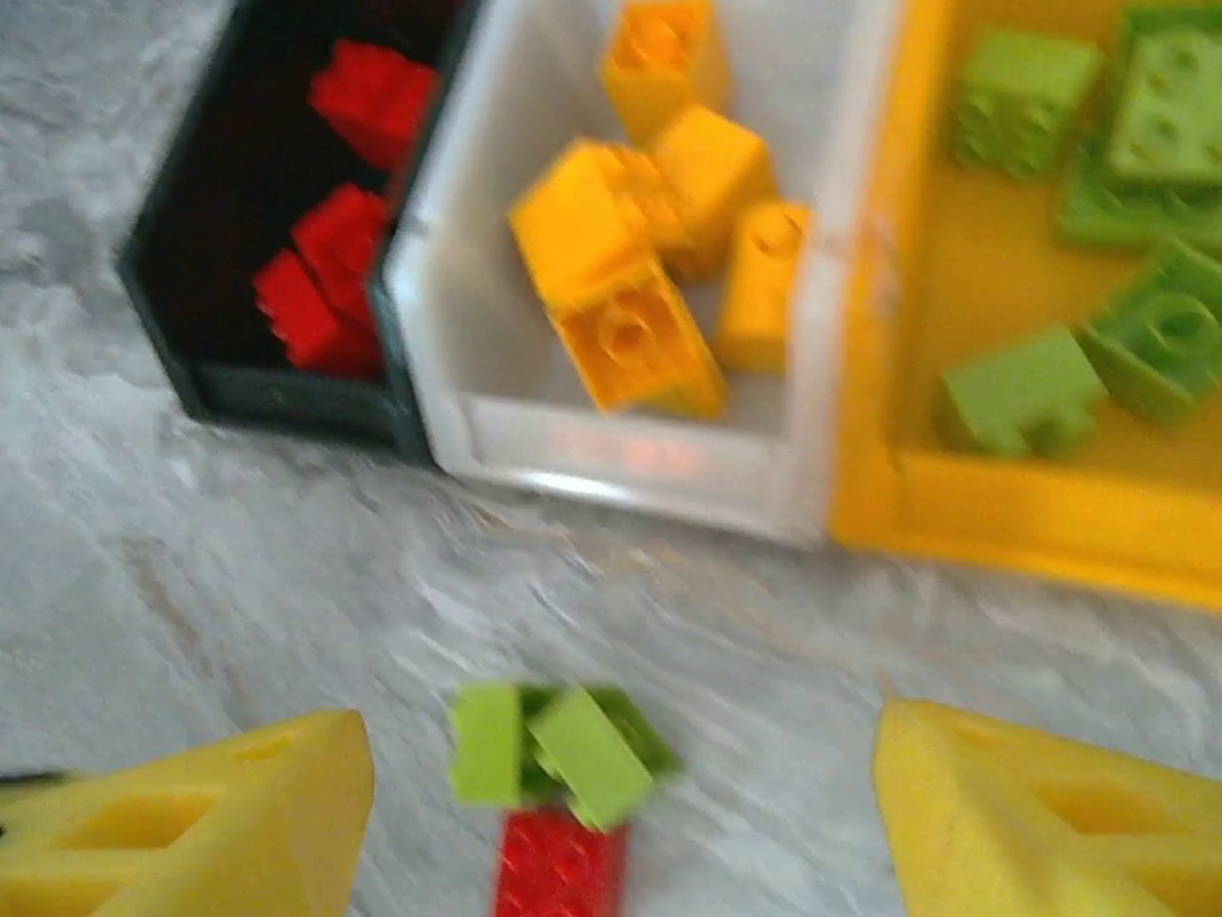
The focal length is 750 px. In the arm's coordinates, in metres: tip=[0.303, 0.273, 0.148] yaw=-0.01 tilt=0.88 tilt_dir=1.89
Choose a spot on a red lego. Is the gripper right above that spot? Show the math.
Red lego: pixel (562, 870)
Going straight down, the gripper lands at: (791, 744)
Gap right in the image ≈ -0.060 m
Gap up in the image ≈ -0.030 m
Image right, in the arm's axes = (cos(yaw), sin(yaw)) = (cos(-0.01), sin(-0.01)) = (1.000, -0.010)
Image up, in the arm's axes = (-sin(yaw), cos(yaw)) = (0.010, 1.000)
Move = gap right × image right + gap up × image up = -0.060 × (1.000, -0.010) + (-0.030) × (0.010, 1.000) = (-0.060, -0.029) m
New position = tip + move = (0.303, 0.273) + (-0.060, -0.029) = (0.243, 0.244) m
Distance to move = √((-0.060)² + (-0.029)²) = 0.067 m
Lined up (within 0.02 m)? 0.067 ≥ 0.02, so no
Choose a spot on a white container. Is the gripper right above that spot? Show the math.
White container: pixel (510, 419)
Going straight down, the gripper lands at: (791, 744)
Gap right in the image ≈ -0.064 m
Gap up in the image ≈ 0.090 m
Image right, in the arm's axes = (cos(yaw), sin(yaw)) = (cos(-0.01), sin(-0.01)) = (1.000, -0.010)
Image up, in the arm's axes = (-sin(yaw), cos(yaw)) = (0.010, 1.000)
Move = gap right × image right + gap up × image up = -0.064 × (1.000, -0.010) + 0.090 × (0.010, 1.000) = (-0.063, 0.091) m
New position = tip + move = (0.303, 0.273) + (-0.063, 0.091) = (0.240, 0.364) m
Distance to move = √((-0.063)² + 0.091²) = 0.111 m
Lined up (within 0.02 m)? 0.111 ≥ 0.02, so no
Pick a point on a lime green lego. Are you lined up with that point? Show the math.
Lime green lego: pixel (1152, 344)
Going straight down, the gripper lands at: (791, 744)
Gap right in the image ≈ 0.102 m
Gap up in the image ≈ 0.091 m
Image right, in the arm's axes = (cos(yaw), sin(yaw)) = (cos(-0.01), sin(-0.01)) = (1.000, -0.010)
Image up, in the arm's axes = (-sin(yaw), cos(yaw)) = (0.010, 1.000)
Move = gap right × image right + gap up × image up = 0.102 × (1.000, -0.010) + 0.091 × (0.010, 1.000) = (0.103, 0.090) m
New position = tip + move = (0.303, 0.273) + (0.103, 0.090) = (0.406, 0.363) m
Distance to move = √(0.103² + 0.090²) = 0.137 m
Lined up (within 0.02 m)? 0.137 ≥ 0.02, so no
